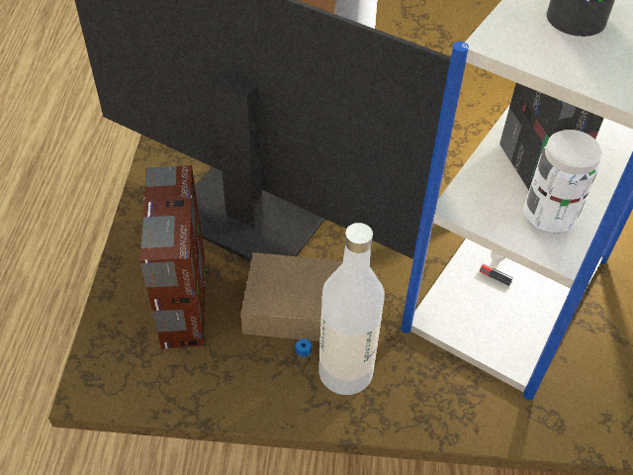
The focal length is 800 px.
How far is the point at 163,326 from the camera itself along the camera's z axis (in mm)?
1096

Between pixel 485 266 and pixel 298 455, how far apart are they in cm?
101.0

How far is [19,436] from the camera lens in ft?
6.710

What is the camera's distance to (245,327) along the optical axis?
1143mm

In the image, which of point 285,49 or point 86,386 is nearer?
point 285,49

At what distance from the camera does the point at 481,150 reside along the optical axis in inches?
40.87

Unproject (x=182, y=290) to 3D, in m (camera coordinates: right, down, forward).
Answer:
(-0.173, 0.068, 1.037)

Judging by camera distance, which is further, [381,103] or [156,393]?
[156,393]

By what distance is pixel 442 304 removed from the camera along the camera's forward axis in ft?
3.872

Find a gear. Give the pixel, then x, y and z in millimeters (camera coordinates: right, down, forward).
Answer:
(303, 347), at (-19, 155, 1131)

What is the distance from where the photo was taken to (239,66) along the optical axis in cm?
107.1

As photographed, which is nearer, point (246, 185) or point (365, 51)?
point (365, 51)

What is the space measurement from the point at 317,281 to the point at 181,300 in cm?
20.6

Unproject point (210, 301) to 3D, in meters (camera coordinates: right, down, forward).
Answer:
(-0.158, 0.095, 1.194)

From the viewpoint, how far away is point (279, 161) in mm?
1166

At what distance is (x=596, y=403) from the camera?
110.0 cm

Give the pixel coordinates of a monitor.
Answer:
(275,113)

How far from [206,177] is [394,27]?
1.821ft

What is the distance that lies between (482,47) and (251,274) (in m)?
0.514
